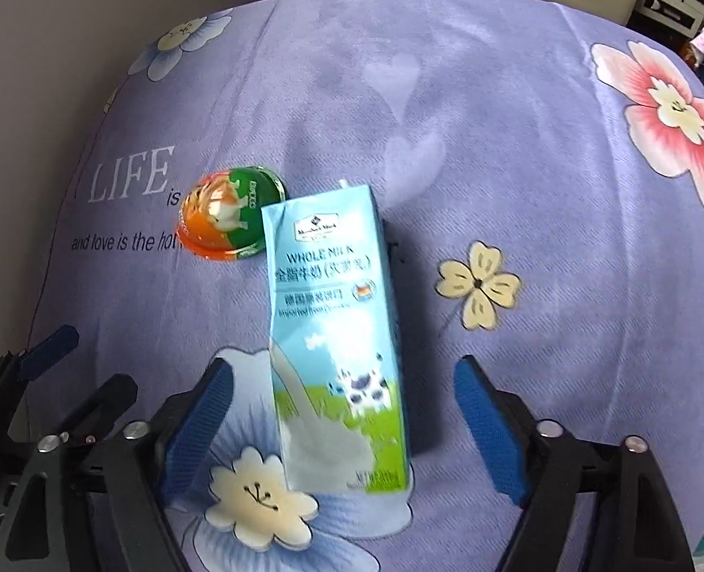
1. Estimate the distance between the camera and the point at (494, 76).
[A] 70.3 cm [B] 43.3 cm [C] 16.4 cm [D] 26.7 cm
[C]
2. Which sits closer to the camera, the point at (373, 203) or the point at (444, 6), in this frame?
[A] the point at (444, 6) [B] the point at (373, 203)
[B]
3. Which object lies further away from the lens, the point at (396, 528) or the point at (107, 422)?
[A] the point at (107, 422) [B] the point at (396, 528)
[B]
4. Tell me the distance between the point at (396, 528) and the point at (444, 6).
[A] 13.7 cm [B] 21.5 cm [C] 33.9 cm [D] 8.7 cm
[C]
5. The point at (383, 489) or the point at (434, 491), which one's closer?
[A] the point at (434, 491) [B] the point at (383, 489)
[B]
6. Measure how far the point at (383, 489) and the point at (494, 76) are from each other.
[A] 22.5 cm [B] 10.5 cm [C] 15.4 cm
[A]
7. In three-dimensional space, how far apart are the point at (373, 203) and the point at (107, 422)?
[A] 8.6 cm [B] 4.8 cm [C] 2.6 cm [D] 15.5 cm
[D]
